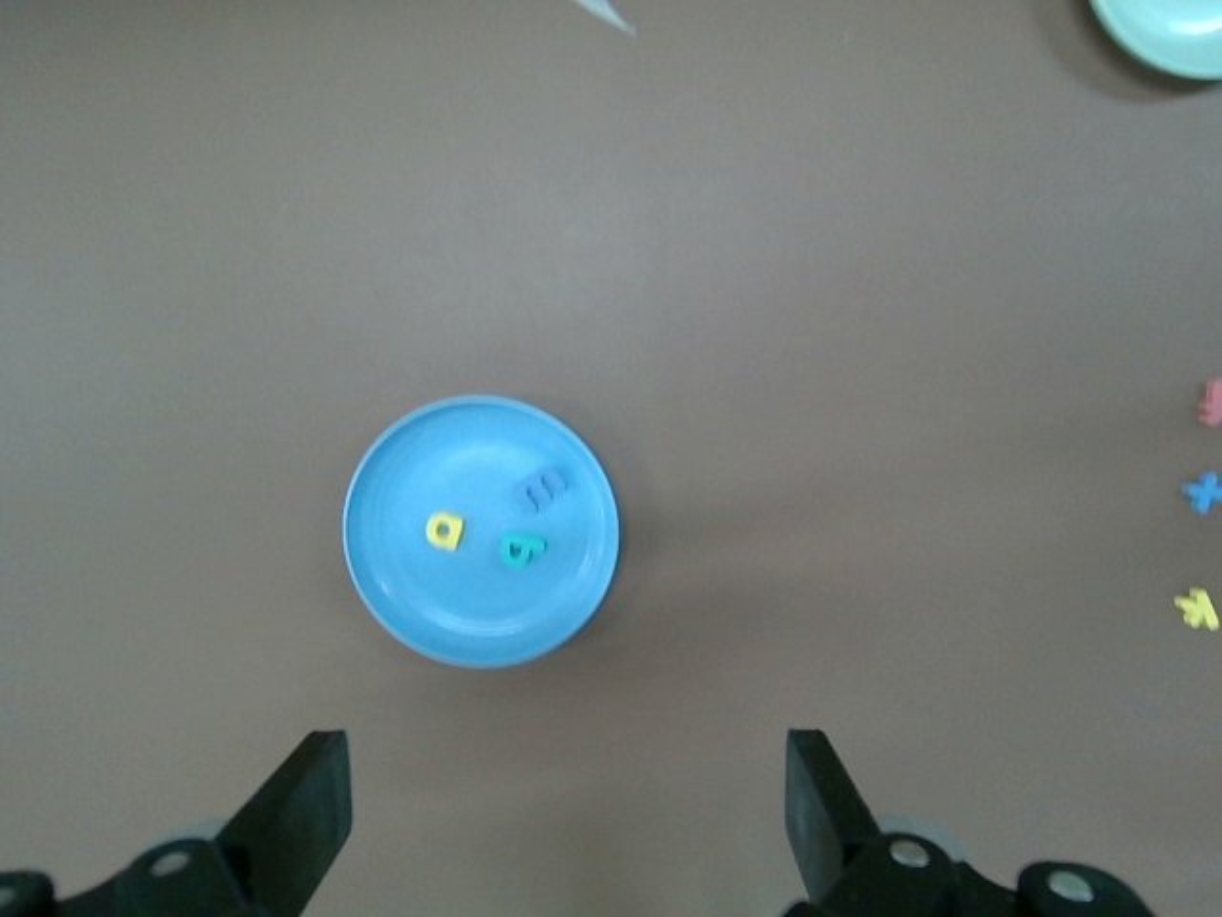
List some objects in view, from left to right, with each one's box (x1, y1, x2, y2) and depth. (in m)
- blue plate: [344, 395, 619, 667]; 0.553 m
- yellow letter: [426, 512, 464, 550]; 0.551 m

